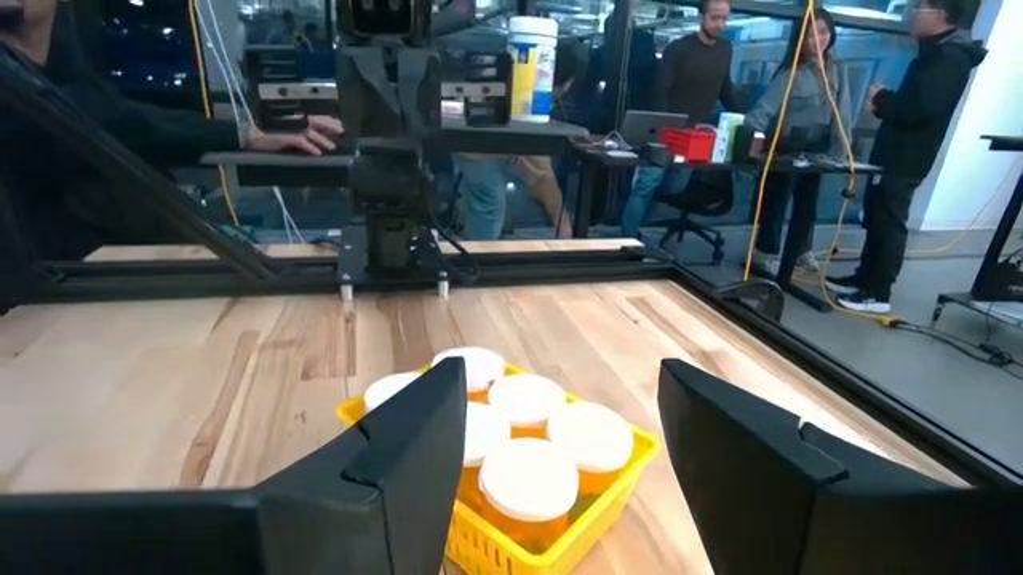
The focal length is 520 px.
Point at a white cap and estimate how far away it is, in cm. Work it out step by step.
Location: (528, 471)
Endpoints: (480, 479), (577, 479)
Size in pixels = 577 − 480 = 97 px
Real size ≈ 4.5 cm
Depth = focal length × real size ÷ size in pixels = 520 × 4.5 ÷ 97 = 24.1 cm
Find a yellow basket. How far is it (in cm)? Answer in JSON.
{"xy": [481, 550], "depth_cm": 23.8}
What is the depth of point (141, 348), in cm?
44.2
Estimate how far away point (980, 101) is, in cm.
338.6
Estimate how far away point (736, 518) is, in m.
0.075
